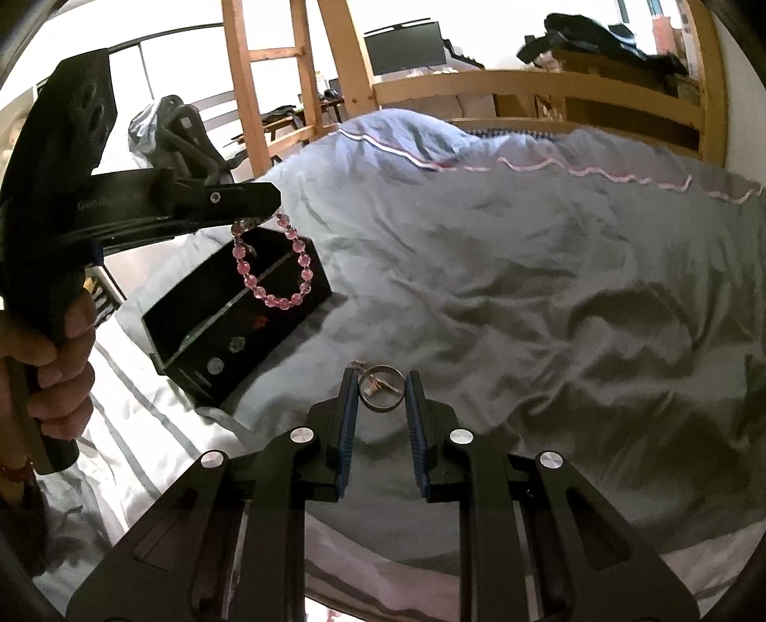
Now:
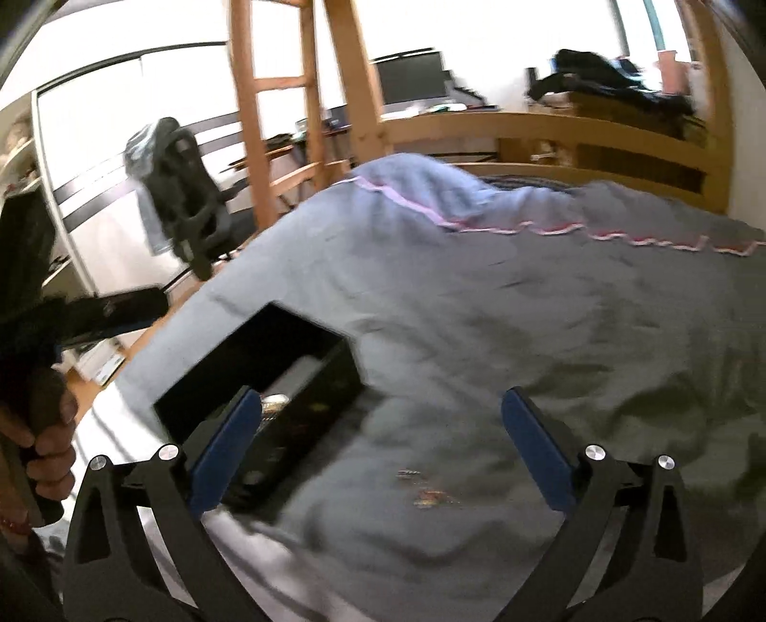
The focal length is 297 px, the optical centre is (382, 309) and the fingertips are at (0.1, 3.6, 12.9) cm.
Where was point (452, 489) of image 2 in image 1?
[396, 378]
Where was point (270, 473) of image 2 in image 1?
[230, 363]
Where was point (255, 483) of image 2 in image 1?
[217, 373]
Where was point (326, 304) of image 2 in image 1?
[303, 229]
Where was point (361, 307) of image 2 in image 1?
[333, 229]
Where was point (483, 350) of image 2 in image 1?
[443, 258]
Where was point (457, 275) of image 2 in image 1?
[427, 202]
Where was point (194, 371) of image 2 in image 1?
[178, 287]
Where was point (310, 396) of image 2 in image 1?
[269, 290]
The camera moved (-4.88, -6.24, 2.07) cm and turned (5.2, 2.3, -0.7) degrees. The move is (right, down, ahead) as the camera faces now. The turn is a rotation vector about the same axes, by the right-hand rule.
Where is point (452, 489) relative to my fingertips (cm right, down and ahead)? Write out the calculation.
In image 1: (396, 378)
Lens distortion: too large to triangulate
Estimated depth ≈ 18.1 cm
Right of the camera ≈ 5.0 cm
Down from the camera ≈ 13.0 cm
Offset = (right, down, depth) - fingertips = (5.0, 13.0, 18.1) - (0.1, 3.6, 12.9) = (4.9, 9.4, 5.2) cm
Between the fingers? no
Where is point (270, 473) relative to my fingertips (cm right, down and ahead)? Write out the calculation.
In image 1: (230, 363)
Lens distortion: too large to triangulate
Estimated depth ≈ 19.3 cm
Right of the camera ≈ -8.7 cm
Down from the camera ≈ 12.8 cm
Offset = (right, down, depth) - fingertips = (-8.7, 12.8, 19.3) - (0.1, 3.6, 12.9) = (-8.8, 9.2, 6.4) cm
Between the fingers? no
